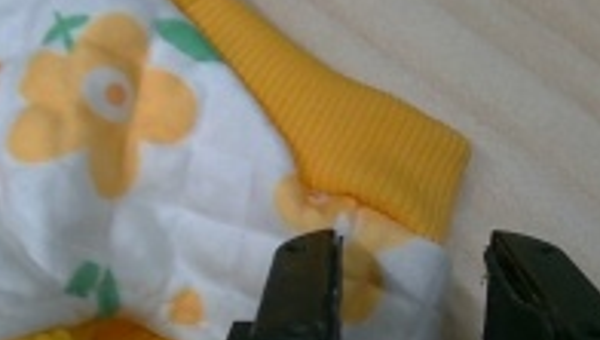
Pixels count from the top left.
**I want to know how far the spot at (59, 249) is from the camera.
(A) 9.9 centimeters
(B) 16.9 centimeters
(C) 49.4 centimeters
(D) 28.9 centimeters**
(A) 9.9 centimeters

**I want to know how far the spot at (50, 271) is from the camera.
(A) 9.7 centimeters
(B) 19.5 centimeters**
(A) 9.7 centimeters

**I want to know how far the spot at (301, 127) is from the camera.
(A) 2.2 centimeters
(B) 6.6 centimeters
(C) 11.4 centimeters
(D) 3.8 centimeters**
(C) 11.4 centimeters

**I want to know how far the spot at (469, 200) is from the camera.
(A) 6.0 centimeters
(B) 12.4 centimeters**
(B) 12.4 centimeters

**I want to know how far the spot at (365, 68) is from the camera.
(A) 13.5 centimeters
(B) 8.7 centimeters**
(A) 13.5 centimeters

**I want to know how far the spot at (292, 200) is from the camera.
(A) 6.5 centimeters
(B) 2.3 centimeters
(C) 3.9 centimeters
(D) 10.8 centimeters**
(D) 10.8 centimeters

